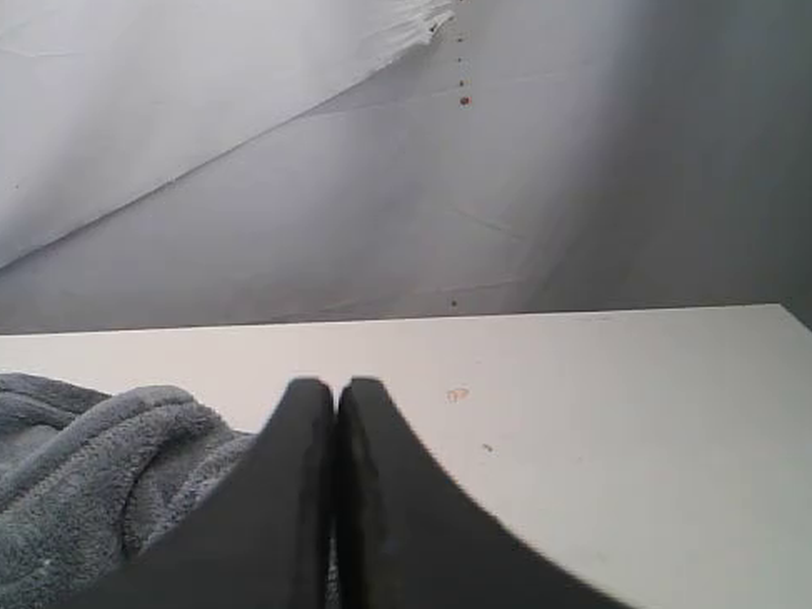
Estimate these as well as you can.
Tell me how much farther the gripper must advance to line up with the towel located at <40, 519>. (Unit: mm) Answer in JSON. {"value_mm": 200}
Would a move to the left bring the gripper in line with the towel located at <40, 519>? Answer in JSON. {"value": true}
